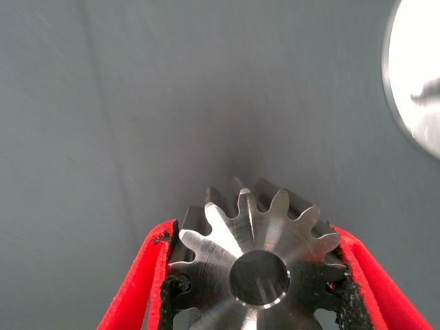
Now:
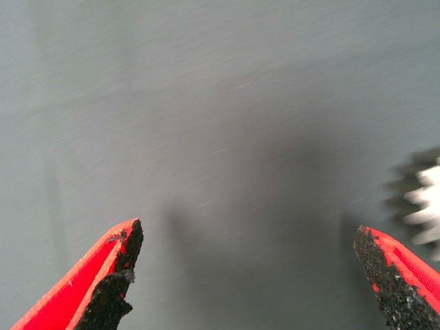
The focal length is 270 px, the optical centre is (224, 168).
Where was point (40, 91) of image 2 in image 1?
out of view
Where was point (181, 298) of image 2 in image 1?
[212, 35]
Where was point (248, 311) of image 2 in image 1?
[275, 41]
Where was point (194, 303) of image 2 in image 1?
[225, 38]
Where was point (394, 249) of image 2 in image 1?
on the gripper
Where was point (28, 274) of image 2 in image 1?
[41, 22]
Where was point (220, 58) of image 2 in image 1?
out of view
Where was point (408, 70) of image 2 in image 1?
out of view
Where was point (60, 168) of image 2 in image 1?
out of view
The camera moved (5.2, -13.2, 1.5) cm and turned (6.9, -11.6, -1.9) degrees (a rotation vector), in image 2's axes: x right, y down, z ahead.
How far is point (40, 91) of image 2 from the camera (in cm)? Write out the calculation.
Same point in image 1: out of view, so can't triangulate
Depth by eye ~ 15.5 cm
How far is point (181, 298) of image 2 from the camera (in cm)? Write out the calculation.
Same point in image 1: (212, 35)
Lens distortion: small
With the camera's turn undone = (212, 35) rotated by (-6.9, 11.6, 1.9) degrees = (270, 73)
Disparity in y = 73 - 298 = -225 px
Pixels from centre = 73 - 168 = -95 px
Depth = (focal length * move down - pixels from centre * move ahead) / disparity = (270 * (-13.2) - (-95) * 1.5) / (-225) = (-3564 - (-142.5)) / (-225) = -3421.5 / (-225) = 15.2 cm
